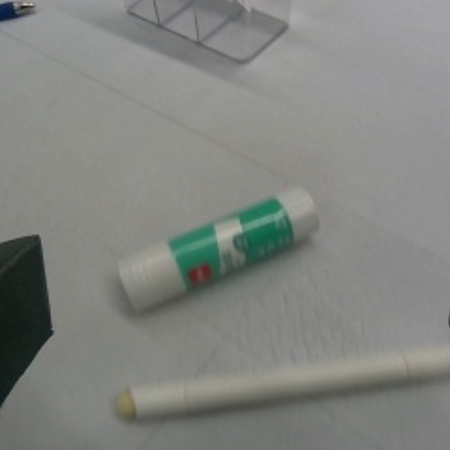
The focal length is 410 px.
Operator: What width must the gripper clear to close on the green glue stick?
Robot: 1.0 in
Operator: how long is the thing, the green glue stick
Robot: 3.8 in
Operator: From this vantage point, how far off is the white stick-shaped marker?
Robot: 6.6 in
